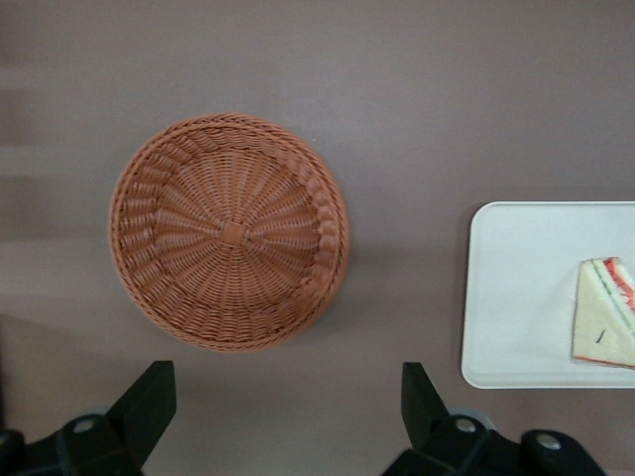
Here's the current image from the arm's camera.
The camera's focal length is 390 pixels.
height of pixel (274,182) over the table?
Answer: 1.6 centimeters.
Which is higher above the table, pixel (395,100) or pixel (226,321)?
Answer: Pixel (226,321).
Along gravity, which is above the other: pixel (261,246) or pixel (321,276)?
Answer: Pixel (321,276).
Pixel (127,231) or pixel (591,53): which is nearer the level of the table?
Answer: Pixel (591,53).
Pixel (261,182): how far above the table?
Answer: 1.8 centimeters.
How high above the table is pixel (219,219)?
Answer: 1.7 centimeters.
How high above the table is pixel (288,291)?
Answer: 1.5 centimeters.
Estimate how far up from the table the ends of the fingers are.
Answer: 36.0 centimeters.
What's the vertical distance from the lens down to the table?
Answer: 51.2 centimeters.
